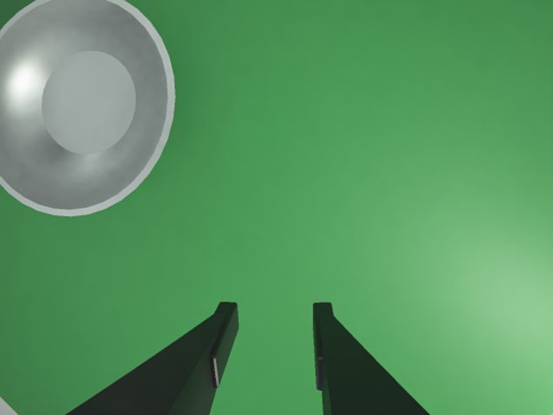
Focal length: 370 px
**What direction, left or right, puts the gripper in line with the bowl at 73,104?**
Left.

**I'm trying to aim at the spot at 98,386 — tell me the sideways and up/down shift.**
12.5 centimetres to the left, then 9.0 centimetres down.

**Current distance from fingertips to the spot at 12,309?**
17.6 centimetres.

